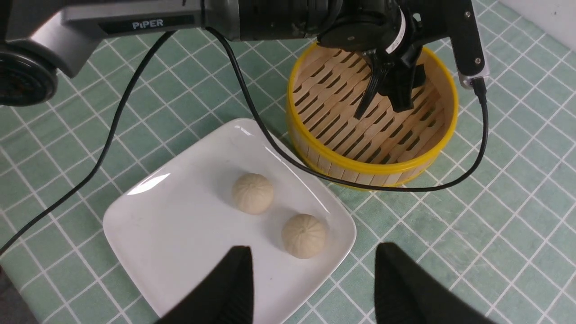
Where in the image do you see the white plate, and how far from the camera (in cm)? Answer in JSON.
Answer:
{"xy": [180, 234], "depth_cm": 50.3}

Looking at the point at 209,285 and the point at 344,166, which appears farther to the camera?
the point at 344,166

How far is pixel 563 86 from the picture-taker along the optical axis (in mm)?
638

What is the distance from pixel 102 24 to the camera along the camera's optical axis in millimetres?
293

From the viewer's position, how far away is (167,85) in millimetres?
603

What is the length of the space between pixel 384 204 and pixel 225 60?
0.325 m

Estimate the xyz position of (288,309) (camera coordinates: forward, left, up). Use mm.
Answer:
(467, 9, -160)

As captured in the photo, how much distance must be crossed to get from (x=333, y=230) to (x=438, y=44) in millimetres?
365

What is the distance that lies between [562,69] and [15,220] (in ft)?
2.674

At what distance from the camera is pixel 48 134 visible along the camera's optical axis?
0.558 metres

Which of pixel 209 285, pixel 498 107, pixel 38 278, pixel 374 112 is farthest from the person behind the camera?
pixel 498 107

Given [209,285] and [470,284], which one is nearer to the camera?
[209,285]

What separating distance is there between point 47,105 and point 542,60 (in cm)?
75.5

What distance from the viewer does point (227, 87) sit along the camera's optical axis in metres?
0.608

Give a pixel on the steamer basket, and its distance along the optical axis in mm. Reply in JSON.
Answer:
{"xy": [374, 169], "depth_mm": 490}

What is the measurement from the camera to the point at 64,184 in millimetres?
527

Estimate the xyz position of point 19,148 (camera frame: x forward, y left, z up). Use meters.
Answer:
(0.546, 0.369, 0.027)

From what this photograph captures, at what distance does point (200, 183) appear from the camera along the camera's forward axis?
53.4 centimetres

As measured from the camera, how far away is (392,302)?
0.327ft
